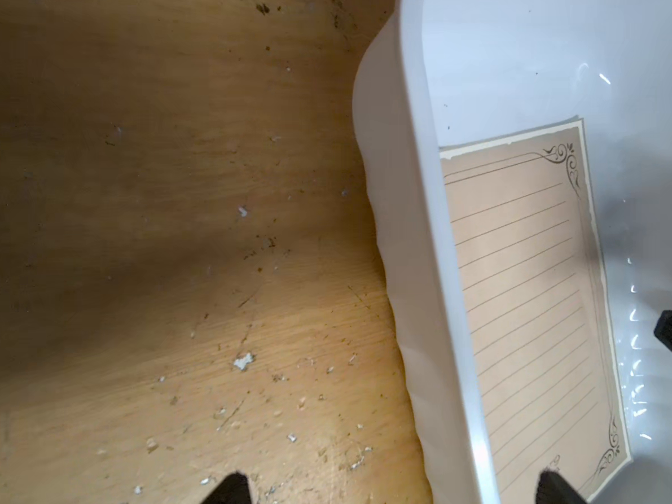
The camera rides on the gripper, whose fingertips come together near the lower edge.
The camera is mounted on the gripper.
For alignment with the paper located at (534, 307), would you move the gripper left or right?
right
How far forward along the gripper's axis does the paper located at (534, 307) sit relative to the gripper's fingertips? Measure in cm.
about 14.3cm
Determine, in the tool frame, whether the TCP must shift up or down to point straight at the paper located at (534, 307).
down
